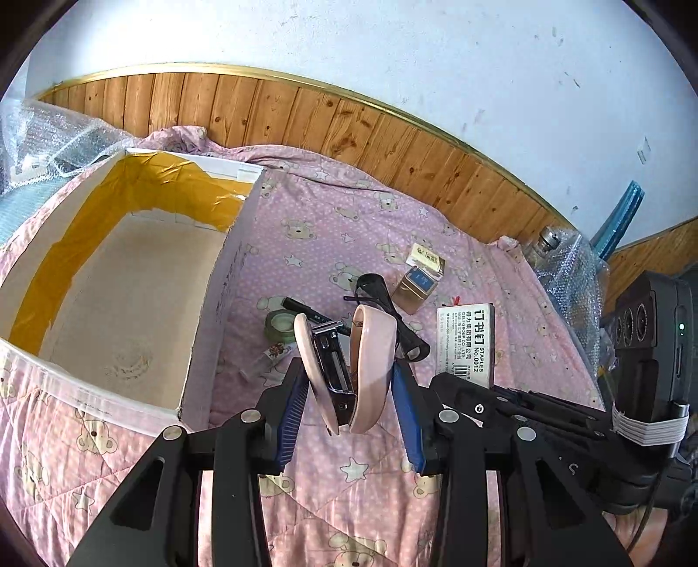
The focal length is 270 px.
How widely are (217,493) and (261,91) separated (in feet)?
2.059

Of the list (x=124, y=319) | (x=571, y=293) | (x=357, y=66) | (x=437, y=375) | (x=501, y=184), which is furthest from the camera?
(x=571, y=293)

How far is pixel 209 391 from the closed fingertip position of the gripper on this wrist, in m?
0.152

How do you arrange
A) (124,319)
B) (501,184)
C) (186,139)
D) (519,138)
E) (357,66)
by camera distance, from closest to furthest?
(124,319)
(357,66)
(186,139)
(519,138)
(501,184)

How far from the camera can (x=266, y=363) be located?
0.272 m

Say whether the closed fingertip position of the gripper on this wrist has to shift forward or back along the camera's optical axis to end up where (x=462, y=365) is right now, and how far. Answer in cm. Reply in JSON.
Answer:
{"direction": "forward", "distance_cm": 2.2}

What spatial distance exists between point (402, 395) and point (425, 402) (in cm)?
1.2

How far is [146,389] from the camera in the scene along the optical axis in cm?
19.8

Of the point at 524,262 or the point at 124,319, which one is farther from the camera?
the point at 524,262

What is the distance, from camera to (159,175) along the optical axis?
0.913 feet

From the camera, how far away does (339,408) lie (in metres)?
0.108

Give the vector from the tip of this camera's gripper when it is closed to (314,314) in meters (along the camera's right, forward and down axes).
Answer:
(-0.042, 0.199, -0.011)

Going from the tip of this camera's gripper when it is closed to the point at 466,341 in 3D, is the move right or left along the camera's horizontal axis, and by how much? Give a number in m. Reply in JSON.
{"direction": "right", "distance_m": 0.073}

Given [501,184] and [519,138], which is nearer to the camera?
[519,138]

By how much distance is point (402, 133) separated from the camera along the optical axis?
0.512 metres

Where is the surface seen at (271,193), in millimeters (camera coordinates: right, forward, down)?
(-146, 466, -192)

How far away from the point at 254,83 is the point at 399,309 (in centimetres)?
54.4

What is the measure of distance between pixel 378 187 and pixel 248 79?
1.295ft

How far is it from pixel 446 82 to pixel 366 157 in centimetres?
26.6

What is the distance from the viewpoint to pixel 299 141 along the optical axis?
52.2 centimetres

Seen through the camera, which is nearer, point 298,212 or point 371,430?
point 371,430

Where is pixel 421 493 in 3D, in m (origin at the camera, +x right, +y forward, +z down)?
(0.077, 0.220, 0.211)

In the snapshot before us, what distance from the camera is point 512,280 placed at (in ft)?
2.050

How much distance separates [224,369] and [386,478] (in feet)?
0.667

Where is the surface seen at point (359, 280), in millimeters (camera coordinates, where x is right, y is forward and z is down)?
(15, 386, -22)

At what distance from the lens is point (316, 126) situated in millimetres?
498

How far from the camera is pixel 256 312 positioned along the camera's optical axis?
0.311 m
